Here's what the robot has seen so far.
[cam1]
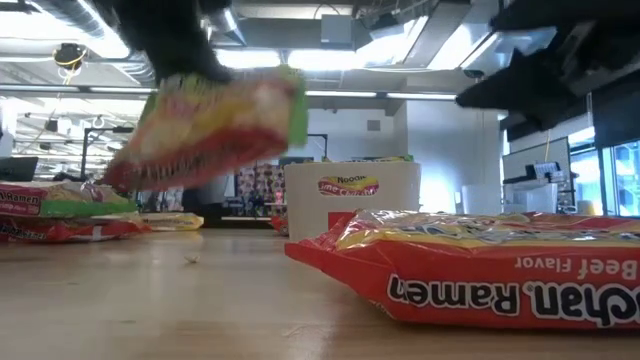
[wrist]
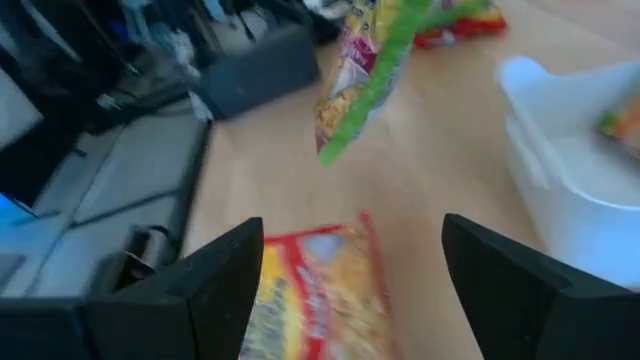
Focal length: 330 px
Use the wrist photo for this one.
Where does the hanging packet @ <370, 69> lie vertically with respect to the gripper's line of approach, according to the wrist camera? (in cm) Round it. Nudge it 5 cm up.
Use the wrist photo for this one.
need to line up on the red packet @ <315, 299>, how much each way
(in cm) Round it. Move 1 cm left and 9 cm down.
